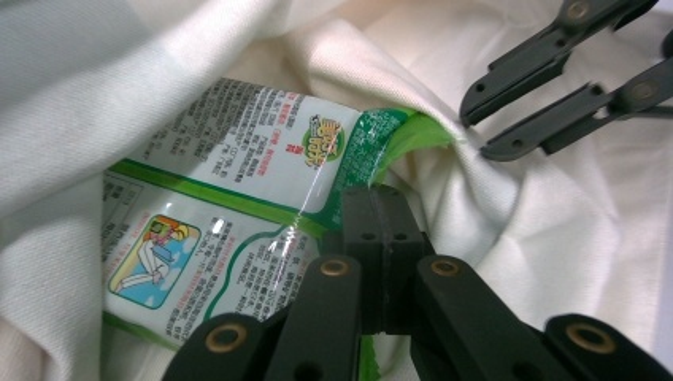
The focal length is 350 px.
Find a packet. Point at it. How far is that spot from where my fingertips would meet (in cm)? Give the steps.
Where the fingertips would meet: at (366, 213), depth ≈ 11.4 cm
Packet: at (223, 208), depth ≈ 12.6 cm
Ahead = object depth - fingertip depth = 12.6 - 11.4 = 1.2 cm
Right of the fingertips ≈ -5.1 cm
Down from the fingertips ≈ -0.1 cm
Distance = sqrt(ahead^2 + right^2 + down^2) = sqrt(1.2^2 + (-5.1)^2 + (-0.1)^2) = 5.2 cm
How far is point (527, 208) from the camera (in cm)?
11.5
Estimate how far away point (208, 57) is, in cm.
10.8
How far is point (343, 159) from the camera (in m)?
0.133
